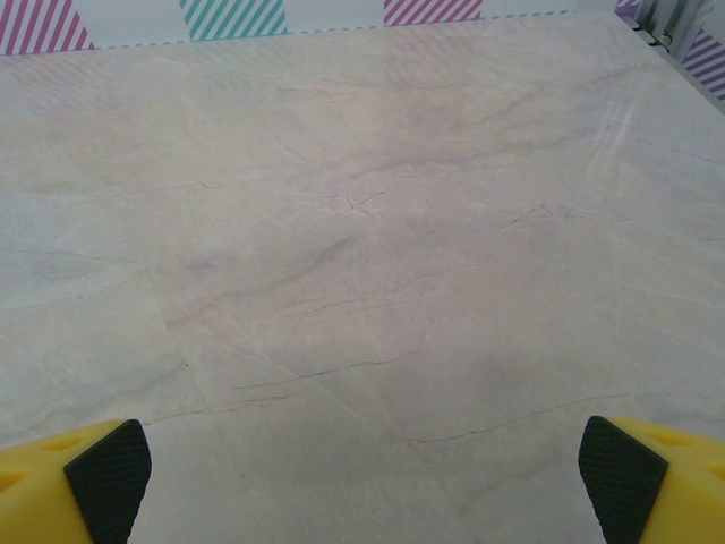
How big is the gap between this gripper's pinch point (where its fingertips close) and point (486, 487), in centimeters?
8.0

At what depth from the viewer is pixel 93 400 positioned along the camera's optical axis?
175 millimetres

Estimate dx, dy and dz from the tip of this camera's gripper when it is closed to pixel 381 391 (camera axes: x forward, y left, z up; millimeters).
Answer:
(80, -8, -11)

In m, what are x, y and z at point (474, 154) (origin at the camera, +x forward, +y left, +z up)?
(0.263, -0.069, 0.071)

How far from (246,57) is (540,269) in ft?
0.94

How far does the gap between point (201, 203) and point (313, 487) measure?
164 mm

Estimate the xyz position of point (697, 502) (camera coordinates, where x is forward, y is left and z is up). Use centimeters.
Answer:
(6.3, -4.8, -3.2)

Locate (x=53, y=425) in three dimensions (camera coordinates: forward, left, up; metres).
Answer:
(0.169, 0.117, -0.058)

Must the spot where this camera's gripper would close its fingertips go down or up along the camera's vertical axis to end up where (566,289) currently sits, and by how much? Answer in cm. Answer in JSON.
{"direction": "up", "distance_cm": 2.8}

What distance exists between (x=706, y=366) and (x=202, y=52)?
1.294 ft

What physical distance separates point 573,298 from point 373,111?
0.18 meters

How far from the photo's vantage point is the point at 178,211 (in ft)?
0.80

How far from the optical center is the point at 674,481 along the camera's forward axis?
67mm

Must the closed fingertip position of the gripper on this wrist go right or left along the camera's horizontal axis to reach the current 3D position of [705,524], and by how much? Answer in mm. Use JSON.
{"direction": "right", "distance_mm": 47}

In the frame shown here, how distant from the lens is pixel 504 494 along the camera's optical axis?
0.484ft

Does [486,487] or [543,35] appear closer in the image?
[486,487]

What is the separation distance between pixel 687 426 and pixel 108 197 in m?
0.29

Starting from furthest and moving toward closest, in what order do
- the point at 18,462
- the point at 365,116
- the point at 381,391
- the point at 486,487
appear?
the point at 365,116 → the point at 381,391 → the point at 486,487 → the point at 18,462

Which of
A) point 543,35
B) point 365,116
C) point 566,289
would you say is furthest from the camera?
point 543,35

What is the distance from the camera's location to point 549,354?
17.9 centimetres

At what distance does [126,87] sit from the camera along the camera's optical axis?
1.096 ft

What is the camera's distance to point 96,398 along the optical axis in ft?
0.58

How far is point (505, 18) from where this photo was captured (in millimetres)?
385

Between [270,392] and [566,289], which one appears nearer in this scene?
[270,392]

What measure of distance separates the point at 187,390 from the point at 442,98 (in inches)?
9.71

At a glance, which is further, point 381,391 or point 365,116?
point 365,116

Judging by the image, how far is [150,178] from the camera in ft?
0.86
